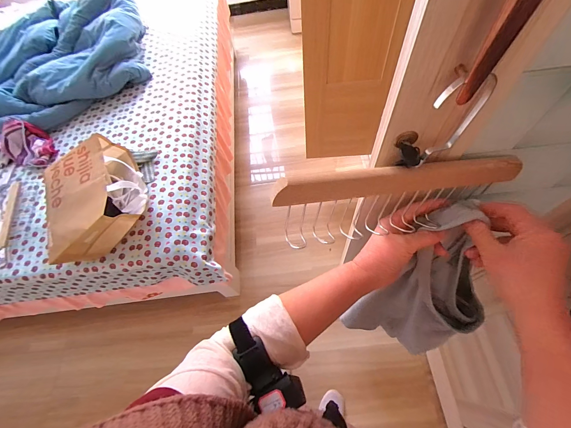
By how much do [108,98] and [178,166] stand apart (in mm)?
529

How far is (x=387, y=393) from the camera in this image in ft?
3.572

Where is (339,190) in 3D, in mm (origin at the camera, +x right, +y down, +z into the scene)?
(51, -22, 257)

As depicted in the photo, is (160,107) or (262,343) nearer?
(262,343)

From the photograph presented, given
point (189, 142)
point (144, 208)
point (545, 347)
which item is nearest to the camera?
point (545, 347)

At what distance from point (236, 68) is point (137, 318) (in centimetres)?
174.3

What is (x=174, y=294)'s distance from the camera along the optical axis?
3.913 ft

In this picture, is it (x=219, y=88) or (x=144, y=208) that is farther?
(x=219, y=88)

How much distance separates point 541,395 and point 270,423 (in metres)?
0.235

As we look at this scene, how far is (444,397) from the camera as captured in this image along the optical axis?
3.246ft

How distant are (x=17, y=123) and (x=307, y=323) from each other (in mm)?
1403

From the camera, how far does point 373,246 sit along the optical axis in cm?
32.6

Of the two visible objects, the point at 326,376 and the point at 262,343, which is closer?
the point at 262,343

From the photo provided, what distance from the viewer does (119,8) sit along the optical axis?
126.1cm

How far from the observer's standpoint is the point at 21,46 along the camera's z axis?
1259mm

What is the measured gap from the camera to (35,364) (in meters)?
1.266

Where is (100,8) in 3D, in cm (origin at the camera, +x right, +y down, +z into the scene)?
(-89.3, -99.3, 131.8)

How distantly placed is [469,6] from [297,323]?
12.05 inches

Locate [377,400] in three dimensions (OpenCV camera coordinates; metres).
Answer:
(0.366, 0.743, 1.087)

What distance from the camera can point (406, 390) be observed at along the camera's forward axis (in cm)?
107.8

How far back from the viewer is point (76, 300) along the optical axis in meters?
1.037

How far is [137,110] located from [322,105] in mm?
779

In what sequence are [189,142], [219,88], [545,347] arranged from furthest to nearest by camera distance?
1. [219,88]
2. [189,142]
3. [545,347]
